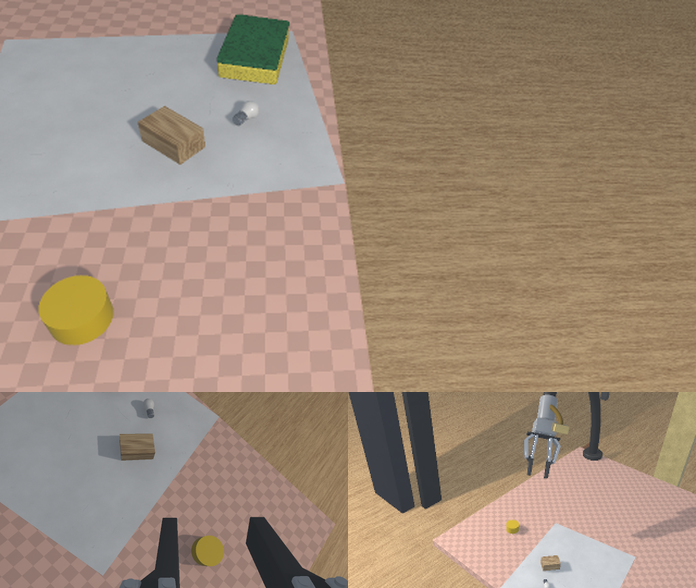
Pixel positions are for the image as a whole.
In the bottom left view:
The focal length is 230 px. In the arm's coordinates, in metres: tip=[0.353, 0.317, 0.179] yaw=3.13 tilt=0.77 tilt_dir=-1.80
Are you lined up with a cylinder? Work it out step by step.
Cylinder: at (207, 551)
Going straight down, the gripper lands at: (159, 549)
Offset right in the picture ≈ 0.069 m
Offset up in the picture ≈ -0.004 m
Picture right, in the arm's axes = (cos(yaw), sin(yaw)) = (cos(3.13), sin(3.13)) = (-1.000, 0.012)
Picture up, in the arm's axes = (-sin(yaw), cos(yaw)) = (-0.012, -1.000)
Move = offset right × picture right + offset up × picture up = 0.069 × (-1.000, 0.012) + (-0.004) × (-0.012, -1.000) = (-0.069, 0.005) m
Goal = tip + move = (0.353, 0.317) + (-0.069, 0.005) = (0.284, 0.322) m
Length of the move = √((-0.069)² + 0.005²) = 0.069 m
Lined up (within 0.02 m)? 0.069 ≥ 0.02, so no
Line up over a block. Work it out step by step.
Block: at (137, 446)
Going straight down, the gripper lands at: (159, 549)
Offset right in the picture ≈ -0.040 m
Offset up in the picture ≈ 0.156 m
Picture right, in the arm's axes = (cos(yaw), sin(yaw)) = (cos(3.13), sin(3.13)) = (-1.000, 0.012)
Picture up, in the arm's axes = (-sin(yaw), cos(yaw)) = (-0.012, -1.000)
Move = offset right × picture right + offset up × picture up = -0.040 × (-1.000, 0.012) + 0.156 × (-0.012, -1.000) = (0.038, -0.156) m
Goal = tip + move = (0.353, 0.317) + (0.038, -0.156) = (0.391, 0.161) m
Length of the move = √(0.038² + (-0.156)²) = 0.161 m
Lined up already (within 0.02 m)? 0.161 ≥ 0.02, so no
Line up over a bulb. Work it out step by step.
Bulb: at (149, 407)
Going straight down, the gripper lands at: (159, 549)
Offset right in the picture ≈ -0.022 m
Offset up in the picture ≈ 0.237 m
Picture right, in the arm's axes = (cos(yaw), sin(yaw)) = (cos(3.13), sin(3.13)) = (-1.000, 0.012)
Picture up, in the arm's axes = (-sin(yaw), cos(yaw)) = (-0.012, -1.000)
Move = offset right × picture right + offset up × picture up = -0.022 × (-1.000, 0.012) + 0.237 × (-0.012, -1.000) = (0.019, -0.237) m
Goal = tip + move = (0.353, 0.317) + (0.019, -0.237) = (0.372, 0.080) m
Length of the move = √(0.019² + (-0.237)²) = 0.238 m
Lined up already (within 0.02 m)? 0.238 ≥ 0.02, so no
